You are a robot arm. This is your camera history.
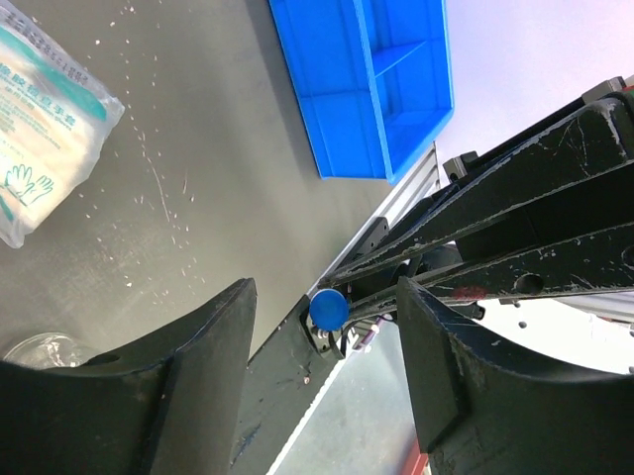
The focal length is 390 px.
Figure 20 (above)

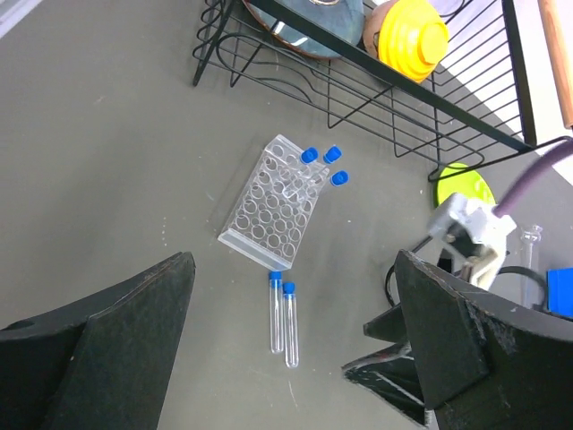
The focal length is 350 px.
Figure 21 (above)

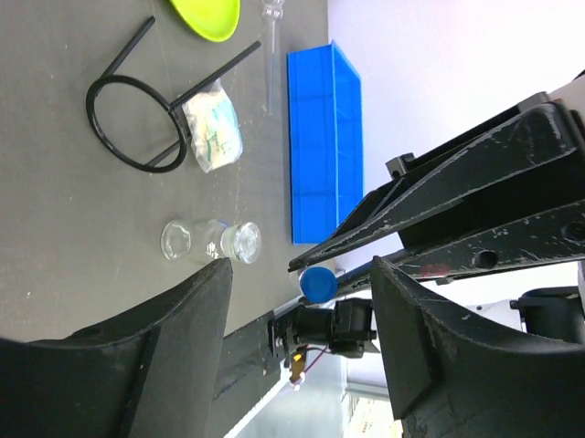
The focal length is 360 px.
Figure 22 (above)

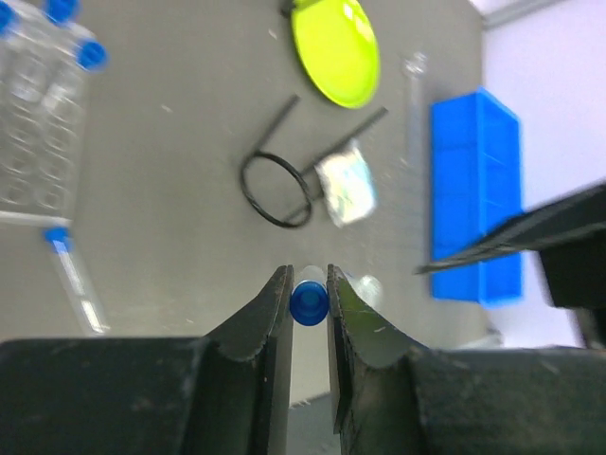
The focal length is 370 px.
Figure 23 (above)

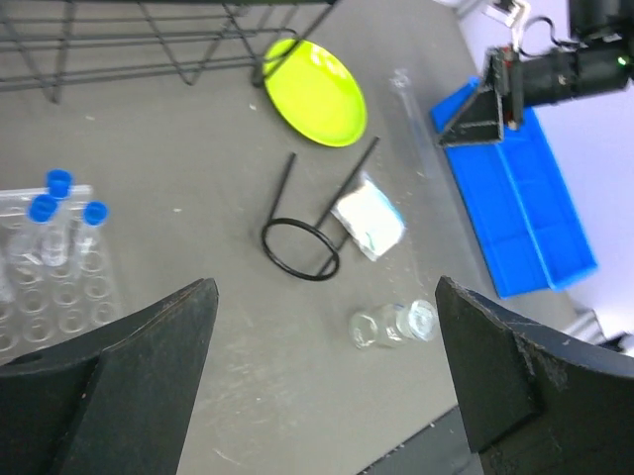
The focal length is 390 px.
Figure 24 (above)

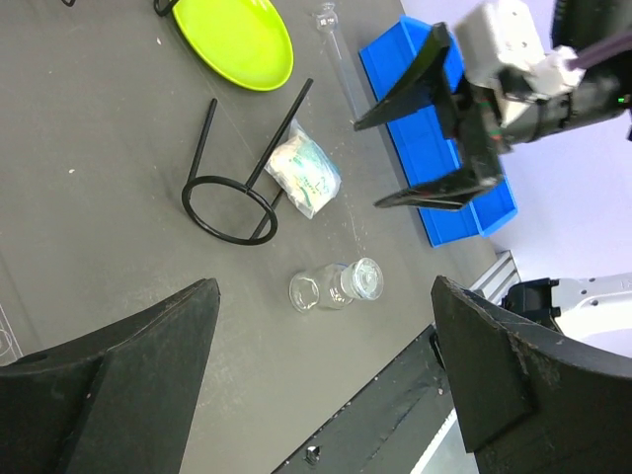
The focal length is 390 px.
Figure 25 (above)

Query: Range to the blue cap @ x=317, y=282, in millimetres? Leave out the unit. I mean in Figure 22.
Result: 161
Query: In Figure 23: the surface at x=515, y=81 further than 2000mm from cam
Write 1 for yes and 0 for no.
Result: 0
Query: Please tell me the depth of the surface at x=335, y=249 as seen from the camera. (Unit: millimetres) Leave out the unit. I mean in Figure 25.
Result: 457
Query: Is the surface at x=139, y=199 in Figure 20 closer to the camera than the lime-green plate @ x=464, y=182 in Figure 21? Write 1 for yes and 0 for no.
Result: 1
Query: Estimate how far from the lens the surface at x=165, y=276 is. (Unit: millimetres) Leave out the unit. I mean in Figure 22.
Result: 352
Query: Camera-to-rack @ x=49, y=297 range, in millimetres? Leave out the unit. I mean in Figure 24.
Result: 262
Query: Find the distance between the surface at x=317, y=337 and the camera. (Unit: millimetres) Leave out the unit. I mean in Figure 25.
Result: 403
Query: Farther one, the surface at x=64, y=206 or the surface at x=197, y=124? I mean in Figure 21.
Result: surface at x=197, y=124
